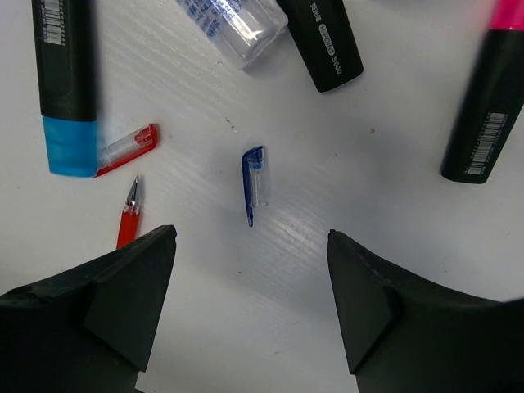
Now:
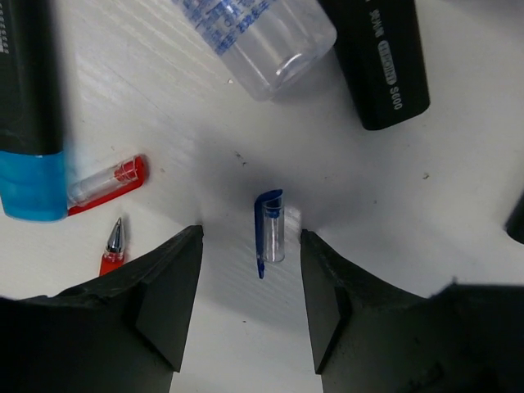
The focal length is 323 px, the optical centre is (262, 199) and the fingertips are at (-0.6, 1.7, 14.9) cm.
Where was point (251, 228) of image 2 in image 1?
[240, 182]
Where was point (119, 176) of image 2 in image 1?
[138, 139]
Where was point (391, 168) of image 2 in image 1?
[344, 125]
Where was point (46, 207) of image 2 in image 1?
[81, 165]
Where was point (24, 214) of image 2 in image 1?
[64, 171]
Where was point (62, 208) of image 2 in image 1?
[93, 169]
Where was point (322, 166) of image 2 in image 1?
[292, 126]
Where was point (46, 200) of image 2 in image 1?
[82, 158]
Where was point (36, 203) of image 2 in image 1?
[74, 162]
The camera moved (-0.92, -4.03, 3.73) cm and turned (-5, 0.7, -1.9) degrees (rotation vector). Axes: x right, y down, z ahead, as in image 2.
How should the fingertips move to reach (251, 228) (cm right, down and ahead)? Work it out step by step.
Match in image 1: (240, 182)
Lens distortion: small
With the camera's turn undone = (240, 182) rotated by (5, -0.7, 1.9) degrees = (237, 153)
Shift in y = 153 − 228 = -75 px
Pixels from centre = 153 − 199 = -46 px
Depth = (focal length × move down − pixels from centre × move ahead) / shift = (323 × (-4.03) − (-46) × 3.73) / (-75) = (-1301.69 − (-171.58)) / (-75) = -1130.11 / (-75) = 15.1 cm
Right of the camera = (x − centre x) × depth / focal length = (251 − 262) × 15.1 / 323 = -0.5 cm
Down from the camera = (y − centre y) × depth / focal length = (228 − 199) × 15.1 / 323 = 1.4 cm
Offset = (right, down, depth) − fingertips = (-0.5, 1.4, 15.1) − (-0.6, 1.7, 14.9) = (0.1, -0.3, 0.2) cm
Between the fingers? yes
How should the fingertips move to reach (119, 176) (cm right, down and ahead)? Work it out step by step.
Match in image 1: (138, 139)
Lens distortion: small
With the camera's turn undone = (138, 139) rotated by (5, -0.7, 1.9) degrees = (133, 105)
Shift in y = 105 − 176 = -71 px
Pixels from centre = 105 − 199 = -94 px
Depth = (focal length × move down − pixels from centre × move ahead) / shift = (323 × (-4.03) − (-94) × 3.73) / (-71) = (-1301.69 − (-350.62)) / (-71) = -951.07 / (-71) = 13.4 cm
Right of the camera = (x − centre x) × depth / focal length = (119 − 262) × 13.4 / 323 = -5.9 cm
Down from the camera = (y − centre y) × depth / focal length = (176 − 199) × 13.4 / 323 = -1.0 cm
Offset = (right, down, depth) − fingertips = (-5.9, -1.0, 13.4) − (-0.6, 1.7, 14.9) = (-5.3, -2.7, -1.5) cm
Between the fingers? no
